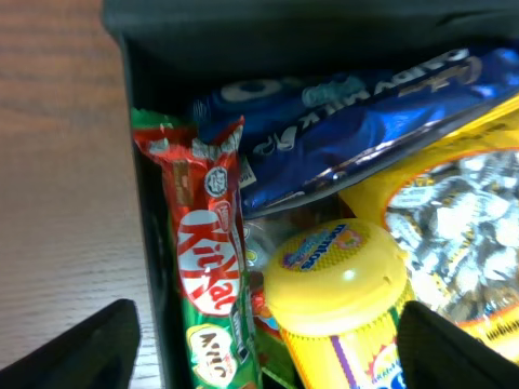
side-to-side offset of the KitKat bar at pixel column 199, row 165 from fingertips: left by 0.8 inches
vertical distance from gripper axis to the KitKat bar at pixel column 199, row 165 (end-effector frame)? up by 1.2 inches
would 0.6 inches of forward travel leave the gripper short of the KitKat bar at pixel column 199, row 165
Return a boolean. true
